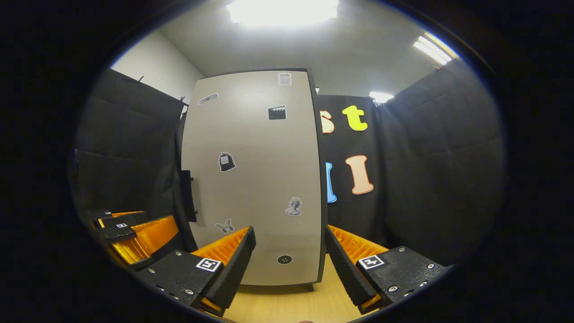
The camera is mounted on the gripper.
- Estimate depth: the spot at (352, 156). In cm, please.
= 94.9
- What is the Euclidean distance between the spot at (222, 245) and the spot at (354, 133)? In cm, please.
= 113.0
- Which one is deeper in the image, the spot at (382, 185) or the spot at (354, 133)?
= spot at (354, 133)
- How far into the scene is the spot at (222, 245), counting from the camera? In cm, please.
= 8.2
- Tell me the distance between the camera and the spot at (330, 148). In cm, please.
= 97.6
